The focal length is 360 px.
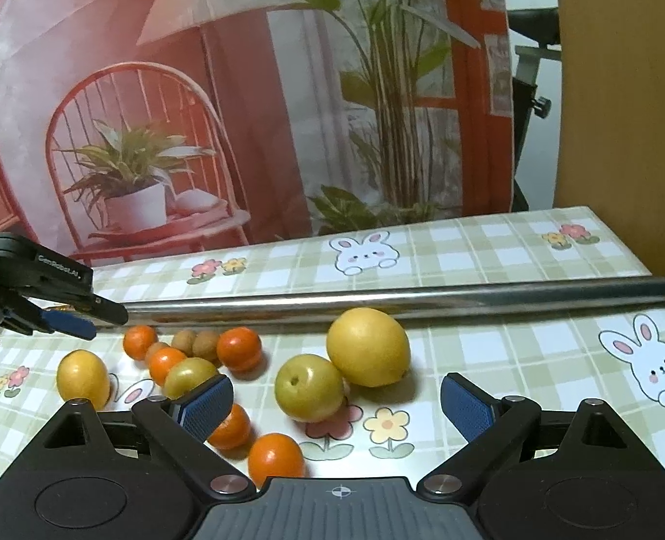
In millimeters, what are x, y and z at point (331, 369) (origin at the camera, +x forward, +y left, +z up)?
(239, 1, -67)

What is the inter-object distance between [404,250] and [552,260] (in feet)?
0.575

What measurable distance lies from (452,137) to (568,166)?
0.219 m

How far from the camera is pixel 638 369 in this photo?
0.700ft

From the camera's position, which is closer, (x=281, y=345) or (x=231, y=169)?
(x=281, y=345)

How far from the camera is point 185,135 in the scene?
1.945 ft

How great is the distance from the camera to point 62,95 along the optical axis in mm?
509

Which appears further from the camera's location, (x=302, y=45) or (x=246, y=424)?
(x=302, y=45)

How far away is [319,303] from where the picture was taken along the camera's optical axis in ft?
1.052

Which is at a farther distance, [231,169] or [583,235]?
[231,169]

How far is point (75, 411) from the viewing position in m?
0.073

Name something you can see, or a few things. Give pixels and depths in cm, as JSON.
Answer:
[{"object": "steel pole", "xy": [403, 300], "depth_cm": 30.4}]

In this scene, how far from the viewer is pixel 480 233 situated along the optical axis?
42.7 cm

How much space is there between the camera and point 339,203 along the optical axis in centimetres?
68.1

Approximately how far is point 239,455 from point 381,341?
0.134 m

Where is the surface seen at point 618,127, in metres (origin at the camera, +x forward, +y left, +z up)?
(0.336, -0.369, 0.194)

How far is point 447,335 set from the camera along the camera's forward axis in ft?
0.969

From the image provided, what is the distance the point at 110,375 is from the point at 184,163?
0.436 meters
